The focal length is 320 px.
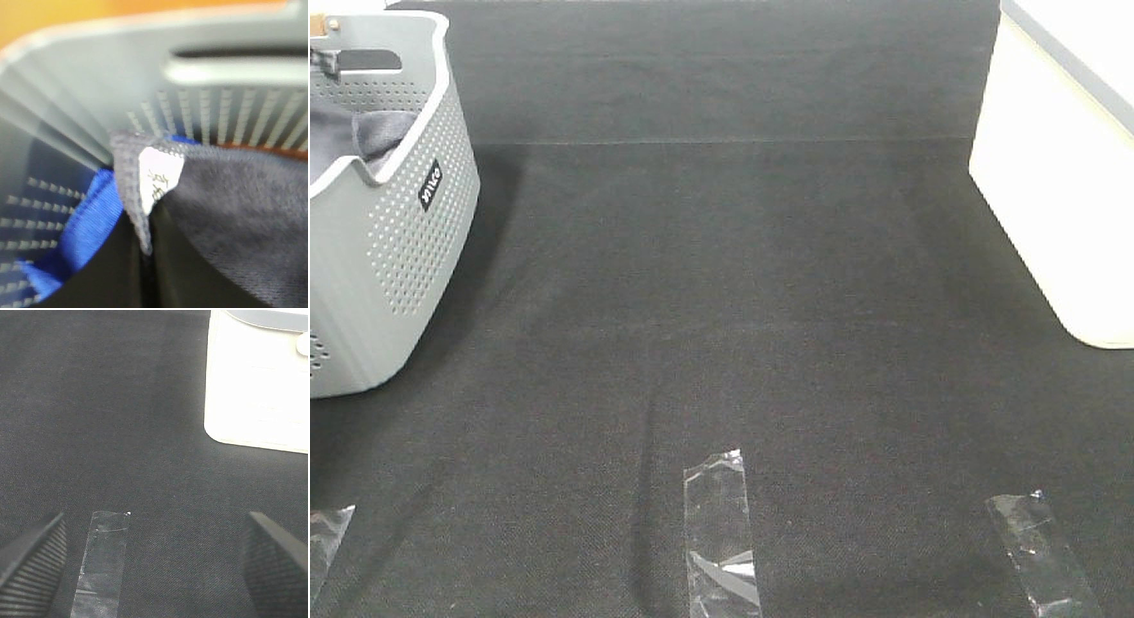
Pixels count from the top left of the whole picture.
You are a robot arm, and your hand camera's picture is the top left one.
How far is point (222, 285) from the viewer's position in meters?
0.068

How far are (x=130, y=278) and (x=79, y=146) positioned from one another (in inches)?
5.30

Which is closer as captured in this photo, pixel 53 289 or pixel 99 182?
pixel 53 289

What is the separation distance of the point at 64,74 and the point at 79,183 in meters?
0.086

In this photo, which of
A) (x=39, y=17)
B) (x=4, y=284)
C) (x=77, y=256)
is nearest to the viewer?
(x=39, y=17)

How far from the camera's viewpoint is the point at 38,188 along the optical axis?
16.7 centimetres

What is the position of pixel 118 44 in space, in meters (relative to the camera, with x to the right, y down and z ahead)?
(-0.015, -0.045, 0.127)

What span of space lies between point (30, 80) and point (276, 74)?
0.106 meters

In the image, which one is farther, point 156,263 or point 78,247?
point 78,247

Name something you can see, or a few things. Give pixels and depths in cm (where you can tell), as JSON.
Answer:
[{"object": "blue cloth", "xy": [83, 231], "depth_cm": 19.0}, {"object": "white label", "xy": [160, 176]}]

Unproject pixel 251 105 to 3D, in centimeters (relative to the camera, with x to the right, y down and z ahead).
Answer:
(4.9, -2.4, 16.1)

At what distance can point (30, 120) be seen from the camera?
0.149 metres

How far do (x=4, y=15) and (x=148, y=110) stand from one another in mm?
86

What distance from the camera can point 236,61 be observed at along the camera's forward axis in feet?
0.451

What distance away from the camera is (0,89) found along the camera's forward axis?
0.127 meters

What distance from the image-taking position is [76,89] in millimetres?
158

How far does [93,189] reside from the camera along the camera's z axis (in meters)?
0.212

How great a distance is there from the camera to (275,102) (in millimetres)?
155
